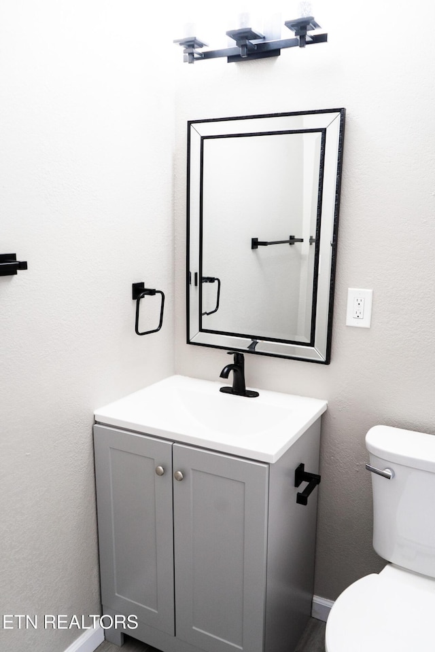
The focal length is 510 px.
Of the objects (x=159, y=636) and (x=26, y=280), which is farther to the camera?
(x=159, y=636)

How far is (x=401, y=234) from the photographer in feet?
5.28

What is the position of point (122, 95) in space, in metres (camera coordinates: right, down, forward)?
(-0.31, -0.75, 1.65)

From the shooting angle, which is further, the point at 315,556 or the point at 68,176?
the point at 315,556

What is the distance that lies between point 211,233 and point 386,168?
2.15 ft

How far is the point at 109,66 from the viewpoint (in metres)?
1.59

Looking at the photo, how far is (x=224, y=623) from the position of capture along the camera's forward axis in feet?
5.06

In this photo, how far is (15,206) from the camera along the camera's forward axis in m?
1.33

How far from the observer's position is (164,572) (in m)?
1.62

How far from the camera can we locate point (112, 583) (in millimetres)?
1745

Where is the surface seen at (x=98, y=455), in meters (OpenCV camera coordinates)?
(-0.39, 0.43, 1.69)

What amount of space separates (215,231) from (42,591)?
4.33 feet

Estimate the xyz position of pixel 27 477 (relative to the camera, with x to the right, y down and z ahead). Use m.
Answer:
(-0.54, 0.43, 1.45)

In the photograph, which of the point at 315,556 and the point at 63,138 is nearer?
the point at 63,138

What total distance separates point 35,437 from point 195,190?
104cm

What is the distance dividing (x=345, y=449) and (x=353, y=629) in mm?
638

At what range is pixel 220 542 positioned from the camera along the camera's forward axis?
1496 millimetres

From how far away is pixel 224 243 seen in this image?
6.25 feet

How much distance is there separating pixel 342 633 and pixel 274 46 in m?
1.72

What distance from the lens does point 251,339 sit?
191 cm

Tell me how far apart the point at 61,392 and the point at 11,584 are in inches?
21.4
